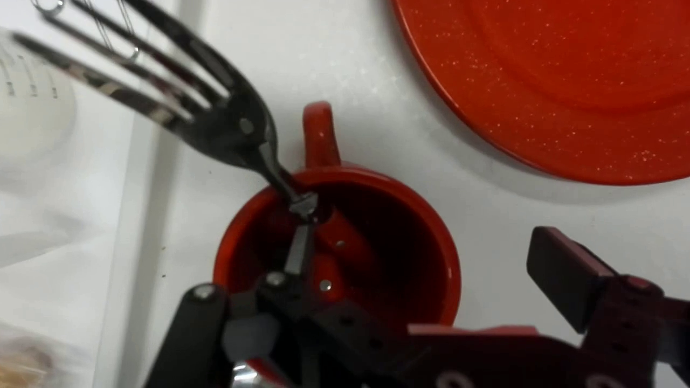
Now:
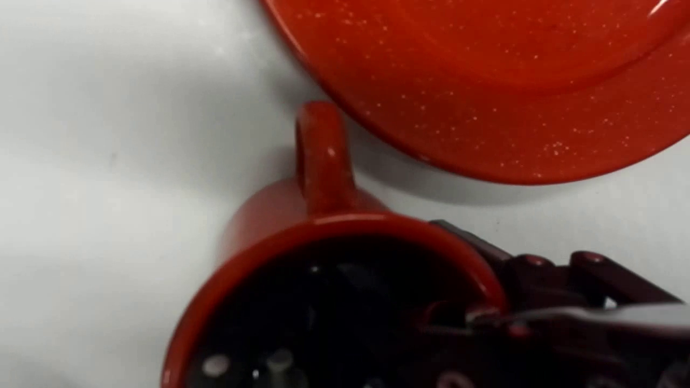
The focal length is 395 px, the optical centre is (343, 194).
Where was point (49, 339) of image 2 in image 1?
hidden
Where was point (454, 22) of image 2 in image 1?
[552, 60]
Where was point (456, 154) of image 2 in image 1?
[559, 161]
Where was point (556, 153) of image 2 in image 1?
[644, 159]
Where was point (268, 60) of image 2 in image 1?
[408, 96]
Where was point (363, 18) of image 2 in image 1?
[485, 62]
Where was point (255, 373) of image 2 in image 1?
on the gripper
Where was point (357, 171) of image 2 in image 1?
[474, 178]
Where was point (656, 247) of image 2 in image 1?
out of view
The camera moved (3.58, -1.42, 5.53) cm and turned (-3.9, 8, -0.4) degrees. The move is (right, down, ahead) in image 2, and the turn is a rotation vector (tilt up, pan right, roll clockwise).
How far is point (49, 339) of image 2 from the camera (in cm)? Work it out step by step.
Same point in image 1: hidden, so can't triangulate
Depth ≈ 16.6 cm
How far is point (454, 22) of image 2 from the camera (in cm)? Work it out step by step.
Same point in image 1: (552, 60)
Lens distortion: small
Without the rotation = (552, 60) rotated by (3.9, -8, 0.4) degrees = (491, 40)
Disparity in x = 491 - 454 = 37 px
Pixels from centre = 491 - 343 = 148 px
Depth = (focal length · move right - pixels from centre · move ahead) / disparity = (395 · 3.58 - 148 · 5.53) / 37 = (1414.1 - 818.44) / 37 = 595.66 / 37 = 16.1 cm
